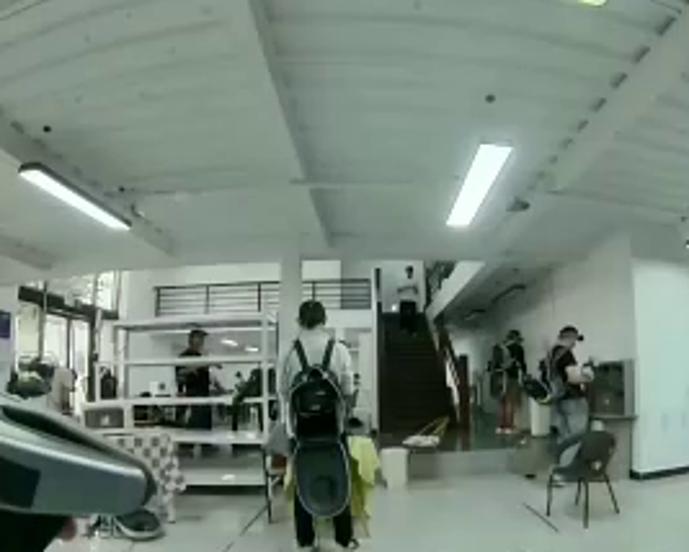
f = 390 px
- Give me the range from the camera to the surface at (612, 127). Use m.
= 2.13
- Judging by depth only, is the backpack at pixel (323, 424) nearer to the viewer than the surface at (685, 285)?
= Yep.
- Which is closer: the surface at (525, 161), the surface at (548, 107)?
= surface at (548, 107)
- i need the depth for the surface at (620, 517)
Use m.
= 2.11
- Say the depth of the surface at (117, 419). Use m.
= 3.00
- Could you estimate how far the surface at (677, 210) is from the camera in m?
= 3.26
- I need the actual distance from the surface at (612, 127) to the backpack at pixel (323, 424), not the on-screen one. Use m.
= 2.63
